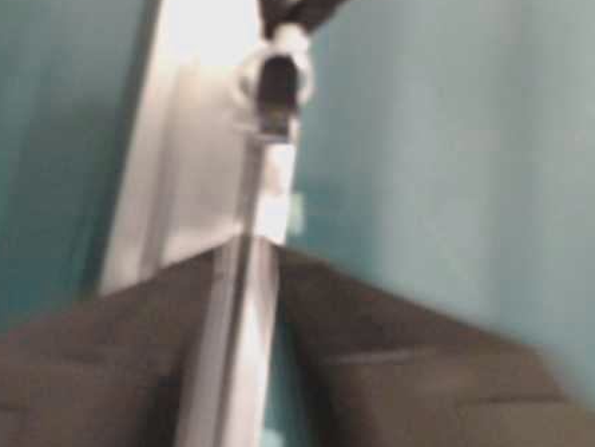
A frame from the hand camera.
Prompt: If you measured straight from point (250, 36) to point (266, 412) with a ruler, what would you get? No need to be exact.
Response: 15 cm.

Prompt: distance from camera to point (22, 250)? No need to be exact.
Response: 31 cm.

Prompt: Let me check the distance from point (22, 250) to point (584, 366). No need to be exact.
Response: 22 cm.

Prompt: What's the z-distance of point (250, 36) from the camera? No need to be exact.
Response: 35 cm.

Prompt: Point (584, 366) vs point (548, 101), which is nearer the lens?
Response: Point (584, 366).

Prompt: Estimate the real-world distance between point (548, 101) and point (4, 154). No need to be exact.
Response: 23 cm.

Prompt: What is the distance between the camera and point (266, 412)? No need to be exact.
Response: 30 cm.

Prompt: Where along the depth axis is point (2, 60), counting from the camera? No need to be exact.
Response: 34 cm.

